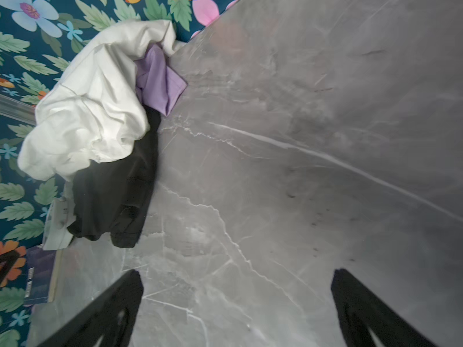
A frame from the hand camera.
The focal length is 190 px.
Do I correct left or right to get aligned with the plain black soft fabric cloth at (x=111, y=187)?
left
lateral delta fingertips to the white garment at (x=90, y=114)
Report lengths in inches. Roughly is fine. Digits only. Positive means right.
-9
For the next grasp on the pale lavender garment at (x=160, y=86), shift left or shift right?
left
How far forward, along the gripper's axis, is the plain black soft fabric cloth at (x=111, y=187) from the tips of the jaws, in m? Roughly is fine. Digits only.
0.18
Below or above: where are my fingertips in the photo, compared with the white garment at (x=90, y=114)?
below
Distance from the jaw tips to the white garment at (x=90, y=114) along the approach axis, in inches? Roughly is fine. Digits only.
10
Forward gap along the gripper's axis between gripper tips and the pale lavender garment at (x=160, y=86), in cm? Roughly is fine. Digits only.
28
